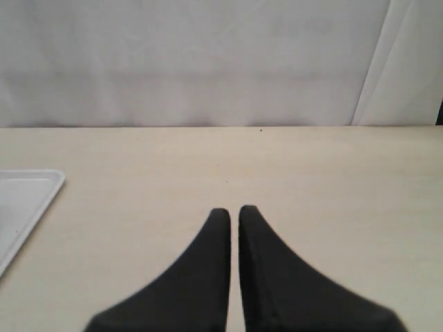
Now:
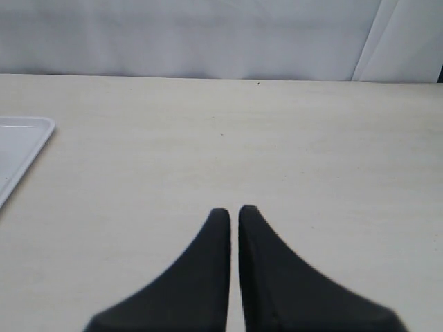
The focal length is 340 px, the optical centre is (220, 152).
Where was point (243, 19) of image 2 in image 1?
[244, 71]
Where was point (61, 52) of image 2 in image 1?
[72, 106]
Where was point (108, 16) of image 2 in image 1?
[117, 72]
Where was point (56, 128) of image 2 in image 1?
[66, 179]
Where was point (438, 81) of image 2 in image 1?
[436, 123]
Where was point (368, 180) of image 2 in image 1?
[375, 225]
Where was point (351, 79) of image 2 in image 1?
[350, 124]
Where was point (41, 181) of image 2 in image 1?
[50, 234]
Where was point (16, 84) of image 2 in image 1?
[28, 138]
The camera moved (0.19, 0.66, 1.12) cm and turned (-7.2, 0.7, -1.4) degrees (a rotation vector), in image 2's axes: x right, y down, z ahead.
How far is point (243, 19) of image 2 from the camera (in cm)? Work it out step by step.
Same point in image 1: (244, 71)
Lens distortion: small
With the camera's turn undone = (244, 71) rotated by (7.2, -0.7, 1.4) degrees = (243, 25)
Shift in y = 25 - 19 = 6 px, too small to triangulate
Depth ≈ 65.6 cm
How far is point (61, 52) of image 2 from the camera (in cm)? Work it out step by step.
Same point in image 1: (72, 106)
Lens distortion: small
With the camera's turn undone = (72, 106) rotated by (7.2, -0.7, 1.4) degrees = (65, 57)
Shift in y = 57 - 52 = 5 px, too small to triangulate
Depth ≈ 67.9 cm
